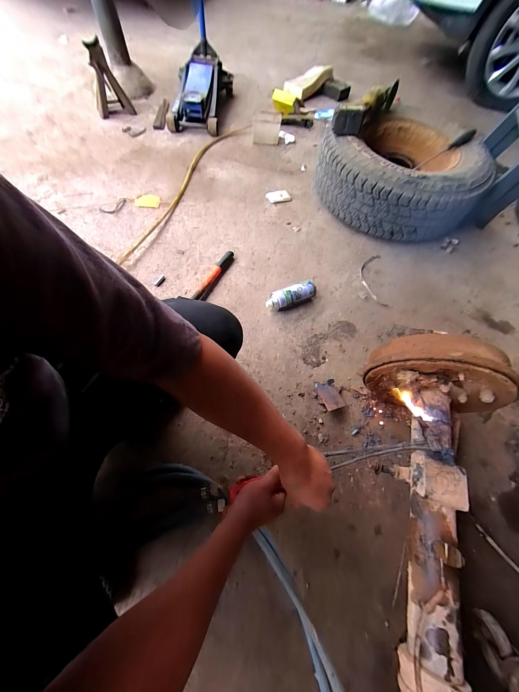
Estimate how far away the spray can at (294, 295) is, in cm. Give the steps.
Endpoints: (265, 305), (316, 287)
Real span ≈ 19.5 cm
Span in pixels = √((316 − 265)² + (305 − 287)²) = 54 px
Focal length ≈ 240 px
Depth = focal length × real span ÷ span in pixels = 240 × 19.5 ÷ 54 = 86.7 cm
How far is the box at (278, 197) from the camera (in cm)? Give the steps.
Endpoints: (266, 199), (290, 195)
Real span ≈ 11.6 cm
Span in pixels = √((290 − 266)² + (199 − 195)²) = 24 px
Depth = focal length × real span ÷ span in pixels = 240 × 11.6 ÷ 24 = 116.0 cm
